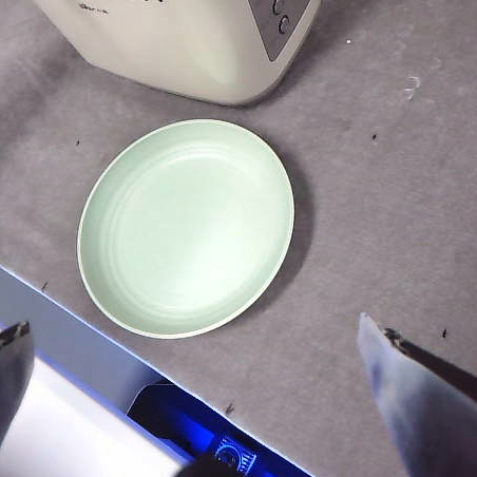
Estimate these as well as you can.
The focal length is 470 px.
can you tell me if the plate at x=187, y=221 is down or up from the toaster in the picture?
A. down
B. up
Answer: A
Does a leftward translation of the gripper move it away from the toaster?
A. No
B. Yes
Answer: B
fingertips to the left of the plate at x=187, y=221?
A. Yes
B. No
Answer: B
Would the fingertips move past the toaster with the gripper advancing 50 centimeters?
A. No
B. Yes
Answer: B
